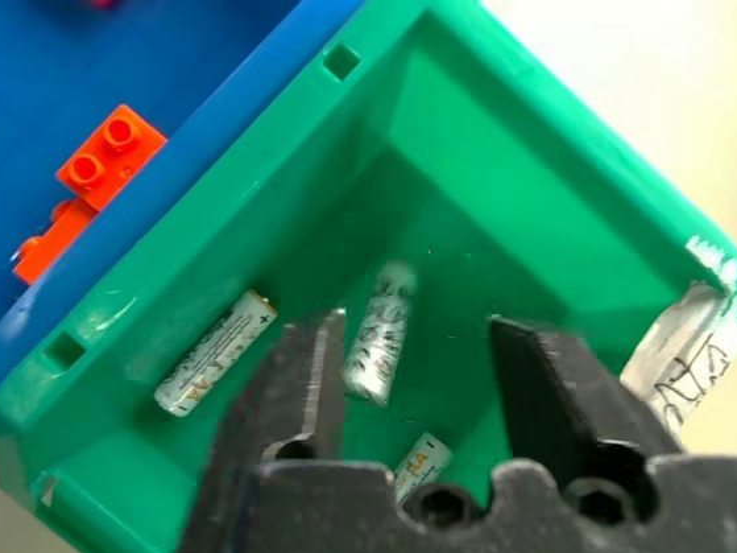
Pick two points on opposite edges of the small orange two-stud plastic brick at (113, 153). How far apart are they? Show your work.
True size ≈ 3.2 cm
Endpoints: (76, 194), (144, 121)
Size in the image = √((144 - 76)² + (194 - 121)²) = 100 px
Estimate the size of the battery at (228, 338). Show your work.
True size ≈ 4.9 cm
Endpoints: (164, 409), (264, 300)
Size in the image = √((264 - 164)² + (409 - 300)²) = 148 px
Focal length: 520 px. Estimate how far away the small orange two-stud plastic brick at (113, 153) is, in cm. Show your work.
Distance from the camera = focal length · true size / size in the image = 520 · 3.2 / 100 = 16.6 cm
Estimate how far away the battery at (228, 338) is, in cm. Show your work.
Distance from the camera = focal length · true size / size in the image = 520 · 4.9 / 148 = 17.2 cm
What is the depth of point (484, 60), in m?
0.115
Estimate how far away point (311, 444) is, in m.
0.070
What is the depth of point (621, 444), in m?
0.067
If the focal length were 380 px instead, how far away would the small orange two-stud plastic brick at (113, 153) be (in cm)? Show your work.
Distance from the camera = focal length · true size / size in the image = 380 · 3.2 / 100 = 12.2 cm
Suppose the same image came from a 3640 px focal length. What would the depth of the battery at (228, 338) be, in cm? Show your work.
Distance from the camera = focal length · true size / size in the image = 3640 · 4.9 / 148 = 120.5 cm
